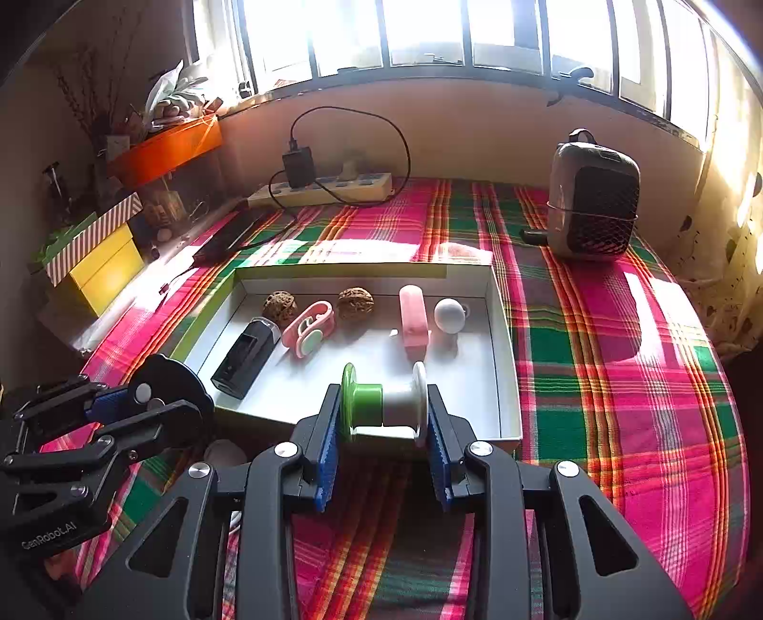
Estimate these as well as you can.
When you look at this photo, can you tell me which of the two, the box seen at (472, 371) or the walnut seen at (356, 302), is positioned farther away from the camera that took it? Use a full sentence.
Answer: Between the box seen at (472, 371) and the walnut seen at (356, 302), the greater distance from the camera belongs to the walnut.
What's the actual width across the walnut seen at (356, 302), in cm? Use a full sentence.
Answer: To grasp the walnut seen at (356, 302), the gripper must open about 2.8 cm.
